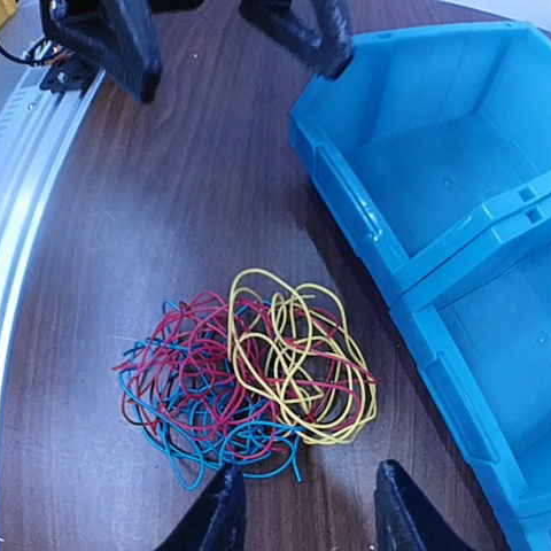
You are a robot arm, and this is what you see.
In the left-right direction, the blue bin at pixel (450, 126) is displaced from the claw by 13.8 cm right.
Along the gripper's pointing direction, the blue bin at pixel (450, 126) lies ahead of the fingertips by 30.4 cm.
